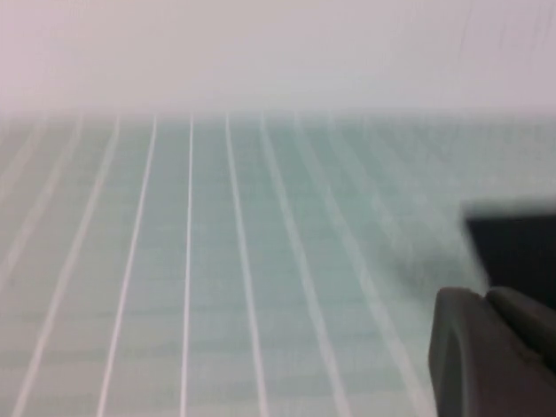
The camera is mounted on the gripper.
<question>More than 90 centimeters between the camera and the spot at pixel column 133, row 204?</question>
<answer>No.</answer>
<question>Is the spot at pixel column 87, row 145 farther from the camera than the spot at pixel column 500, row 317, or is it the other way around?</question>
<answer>spot at pixel column 87, row 145</answer>
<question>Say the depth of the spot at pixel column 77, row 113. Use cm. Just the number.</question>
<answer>69.6</answer>
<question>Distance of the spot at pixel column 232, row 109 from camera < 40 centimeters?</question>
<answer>No.</answer>
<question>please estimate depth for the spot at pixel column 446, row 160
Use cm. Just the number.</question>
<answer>71.0</answer>
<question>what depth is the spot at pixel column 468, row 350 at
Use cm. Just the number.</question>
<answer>8.3</answer>
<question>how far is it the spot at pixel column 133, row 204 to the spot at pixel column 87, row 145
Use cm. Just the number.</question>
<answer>18.1</answer>
